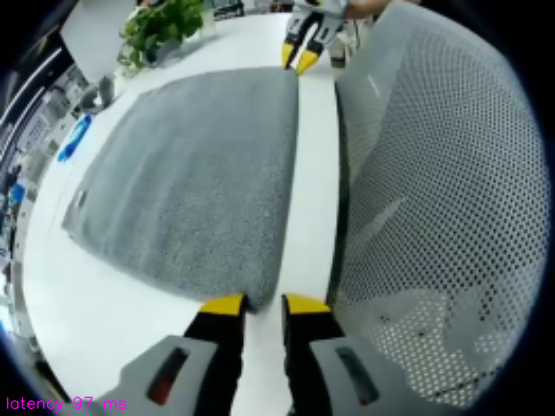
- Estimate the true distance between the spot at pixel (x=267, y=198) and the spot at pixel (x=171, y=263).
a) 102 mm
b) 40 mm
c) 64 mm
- a) 102 mm
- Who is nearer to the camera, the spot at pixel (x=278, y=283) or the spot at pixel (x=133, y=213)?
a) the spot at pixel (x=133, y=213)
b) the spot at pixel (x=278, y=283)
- b) the spot at pixel (x=278, y=283)
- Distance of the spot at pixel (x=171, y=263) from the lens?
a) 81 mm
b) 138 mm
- b) 138 mm
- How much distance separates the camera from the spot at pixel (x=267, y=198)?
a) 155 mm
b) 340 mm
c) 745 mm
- a) 155 mm
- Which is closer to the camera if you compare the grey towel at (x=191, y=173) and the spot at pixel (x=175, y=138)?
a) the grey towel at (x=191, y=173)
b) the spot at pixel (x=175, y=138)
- a) the grey towel at (x=191, y=173)
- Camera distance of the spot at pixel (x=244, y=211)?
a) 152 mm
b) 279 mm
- a) 152 mm
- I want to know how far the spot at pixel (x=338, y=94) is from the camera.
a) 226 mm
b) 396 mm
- a) 226 mm
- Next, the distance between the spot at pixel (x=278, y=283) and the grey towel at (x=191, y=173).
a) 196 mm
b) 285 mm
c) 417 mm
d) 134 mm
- d) 134 mm
